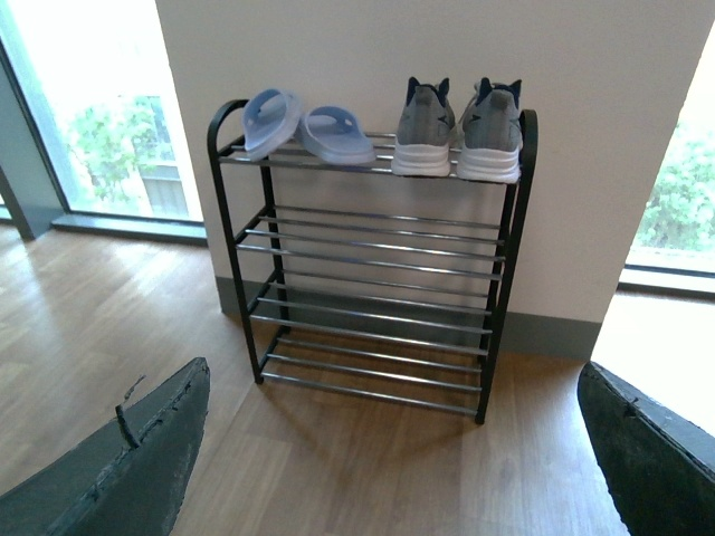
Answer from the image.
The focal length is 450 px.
In this image, the depth of point (535, 415) is roughly 91.0 cm.
In this image, the depth of point (474, 505) is roughly 76.6 cm.
In this image, the depth of point (431, 476) is roughly 81.1 cm.
In this image, the depth of point (336, 120) is roughly 69.3 cm.
